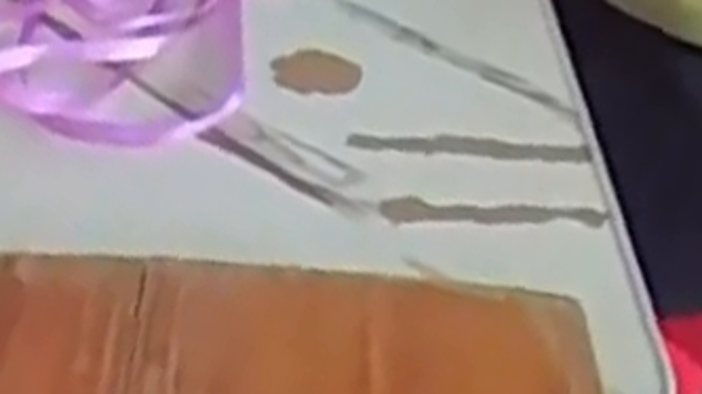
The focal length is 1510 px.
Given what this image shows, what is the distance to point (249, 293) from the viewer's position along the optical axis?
474 mm

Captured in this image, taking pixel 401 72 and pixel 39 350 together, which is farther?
pixel 401 72

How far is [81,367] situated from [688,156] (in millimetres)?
588

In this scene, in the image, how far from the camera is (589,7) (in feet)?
3.130

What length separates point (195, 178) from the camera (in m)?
0.625

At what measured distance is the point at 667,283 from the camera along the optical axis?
988 millimetres

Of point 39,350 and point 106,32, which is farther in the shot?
point 106,32

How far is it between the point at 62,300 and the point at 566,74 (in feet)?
1.022

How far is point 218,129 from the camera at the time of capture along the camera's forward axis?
0.641m

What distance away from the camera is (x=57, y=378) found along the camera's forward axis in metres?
0.443

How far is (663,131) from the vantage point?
94.5 cm

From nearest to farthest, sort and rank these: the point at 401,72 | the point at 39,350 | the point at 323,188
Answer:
the point at 39,350 → the point at 323,188 → the point at 401,72

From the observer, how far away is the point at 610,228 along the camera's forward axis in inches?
24.32

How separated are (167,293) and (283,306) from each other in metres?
0.036

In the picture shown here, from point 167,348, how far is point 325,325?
0.048m

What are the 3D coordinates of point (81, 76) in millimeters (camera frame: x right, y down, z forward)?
(-119, -53, 660)

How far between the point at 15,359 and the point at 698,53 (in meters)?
0.613

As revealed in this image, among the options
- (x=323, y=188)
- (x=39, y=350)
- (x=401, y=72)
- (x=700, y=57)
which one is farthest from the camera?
(x=700, y=57)

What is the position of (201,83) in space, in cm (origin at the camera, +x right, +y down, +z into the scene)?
(-6.8, -5.1, 67.6)

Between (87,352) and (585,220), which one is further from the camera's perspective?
(585,220)

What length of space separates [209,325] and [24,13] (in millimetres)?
317

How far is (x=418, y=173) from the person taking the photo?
0.622 meters

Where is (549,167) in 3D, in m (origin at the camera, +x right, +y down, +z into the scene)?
(0.084, -0.013, 0.643)
